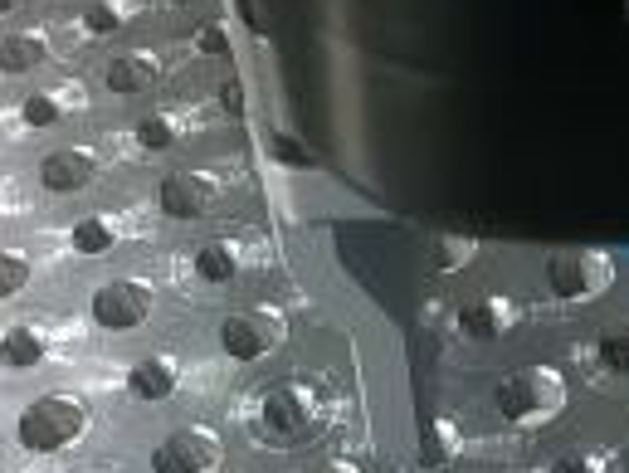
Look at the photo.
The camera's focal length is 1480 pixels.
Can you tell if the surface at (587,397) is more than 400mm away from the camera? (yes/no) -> no
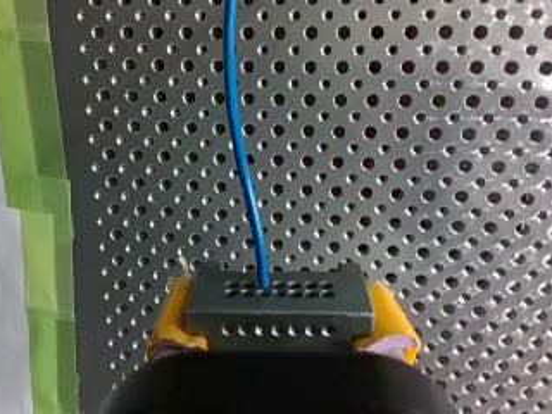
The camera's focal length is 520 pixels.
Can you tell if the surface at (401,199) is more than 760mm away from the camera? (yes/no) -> no
